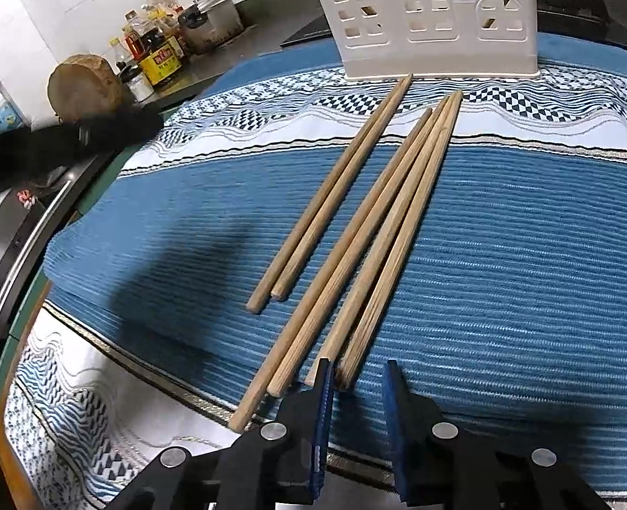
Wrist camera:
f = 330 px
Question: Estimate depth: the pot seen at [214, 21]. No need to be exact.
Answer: I'd estimate 33 inches.

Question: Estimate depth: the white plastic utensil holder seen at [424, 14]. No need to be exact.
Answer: I'd estimate 8 inches.

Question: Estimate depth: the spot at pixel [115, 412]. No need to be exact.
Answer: I'd estimate 7 inches.

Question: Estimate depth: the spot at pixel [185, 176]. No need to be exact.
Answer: I'd estimate 12 inches.

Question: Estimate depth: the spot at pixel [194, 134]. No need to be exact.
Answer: I'd estimate 14 inches.

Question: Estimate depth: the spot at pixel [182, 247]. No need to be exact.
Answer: I'd estimate 9 inches.

